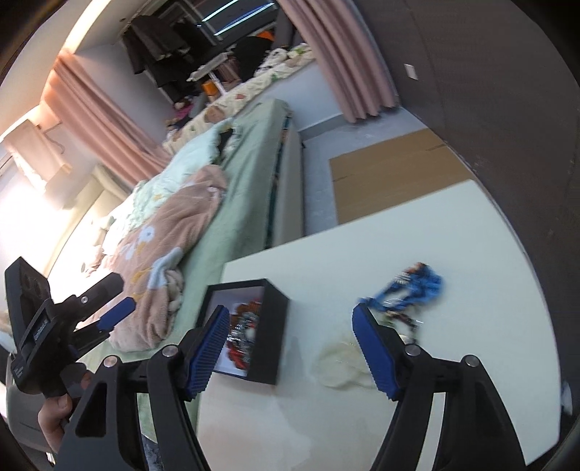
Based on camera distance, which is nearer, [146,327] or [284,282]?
[284,282]

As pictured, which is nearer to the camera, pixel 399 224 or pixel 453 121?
pixel 399 224

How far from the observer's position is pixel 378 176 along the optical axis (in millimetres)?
1008

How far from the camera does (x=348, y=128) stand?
147.0 centimetres

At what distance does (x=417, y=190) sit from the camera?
83.9cm

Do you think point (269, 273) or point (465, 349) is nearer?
point (465, 349)

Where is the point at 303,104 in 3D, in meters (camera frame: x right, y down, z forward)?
(0.102, -1.091, 1.430)

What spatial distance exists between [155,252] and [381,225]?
0.490m

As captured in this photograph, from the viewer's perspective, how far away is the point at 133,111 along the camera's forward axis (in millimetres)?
1457

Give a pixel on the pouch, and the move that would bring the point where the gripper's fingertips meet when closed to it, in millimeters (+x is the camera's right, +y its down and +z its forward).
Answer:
(344, 362), offset (57, 84, 79)

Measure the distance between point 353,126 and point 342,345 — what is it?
1661 millimetres

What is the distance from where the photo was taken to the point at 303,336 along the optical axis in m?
0.252

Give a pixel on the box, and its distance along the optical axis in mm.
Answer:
[270, 337], 238 mm

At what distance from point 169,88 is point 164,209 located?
1886 millimetres

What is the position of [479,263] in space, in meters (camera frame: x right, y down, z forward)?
(0.210, 0.016, 0.180)

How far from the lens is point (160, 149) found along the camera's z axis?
5.580ft

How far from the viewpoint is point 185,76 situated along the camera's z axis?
5.154 feet

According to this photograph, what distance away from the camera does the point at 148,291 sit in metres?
0.398

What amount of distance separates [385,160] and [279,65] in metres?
1.046
